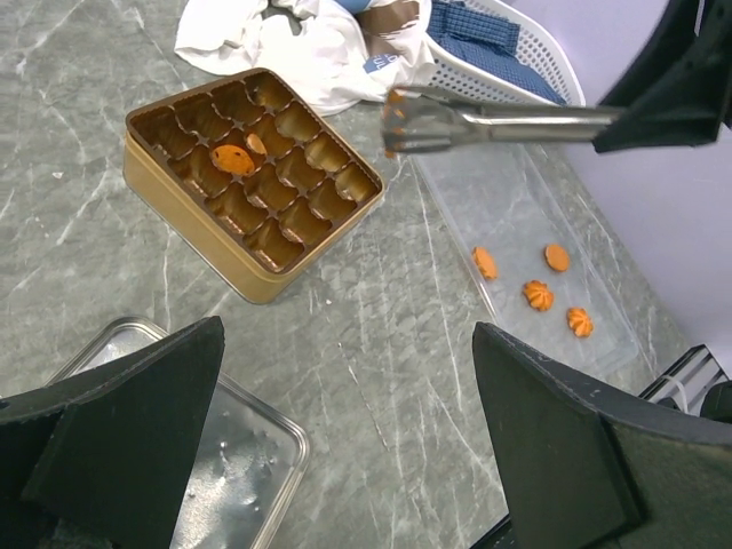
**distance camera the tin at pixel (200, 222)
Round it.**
Depth: 36cm.

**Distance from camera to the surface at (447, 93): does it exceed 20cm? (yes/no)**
yes

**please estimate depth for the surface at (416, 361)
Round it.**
I'd say 46cm.

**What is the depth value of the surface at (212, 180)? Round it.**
Approximately 40cm.

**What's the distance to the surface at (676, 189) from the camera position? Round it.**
Close to 71cm.

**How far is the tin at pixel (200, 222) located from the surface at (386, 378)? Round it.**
That's roughly 22cm.

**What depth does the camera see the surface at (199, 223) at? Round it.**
Estimated at 36cm.

